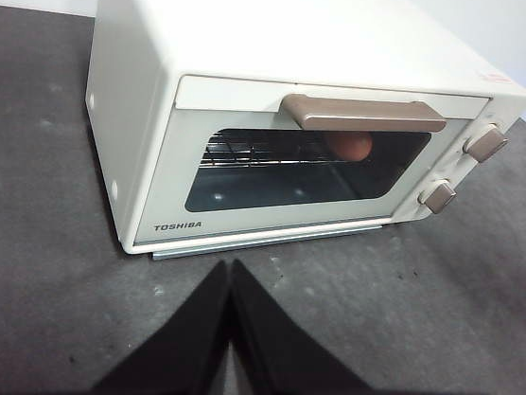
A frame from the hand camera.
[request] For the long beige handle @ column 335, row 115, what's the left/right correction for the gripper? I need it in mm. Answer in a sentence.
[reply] To be in line with the long beige handle @ column 335, row 115, the fingertips should slide 66 mm to the right.
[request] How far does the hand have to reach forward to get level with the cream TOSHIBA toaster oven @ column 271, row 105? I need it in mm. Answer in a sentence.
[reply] Only counting the approach direction, the cream TOSHIBA toaster oven @ column 271, row 105 is forward of the fingertip plane by 176 mm.
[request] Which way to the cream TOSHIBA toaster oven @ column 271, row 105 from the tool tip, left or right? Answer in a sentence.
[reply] Aligning the TCP with the cream TOSHIBA toaster oven @ column 271, row 105 requires a shift to the right.
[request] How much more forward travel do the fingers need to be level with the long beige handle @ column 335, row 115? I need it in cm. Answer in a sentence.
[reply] Measured along the approach axis, the fingertips are short of the long beige handle @ column 335, row 115 by 16.5 cm.
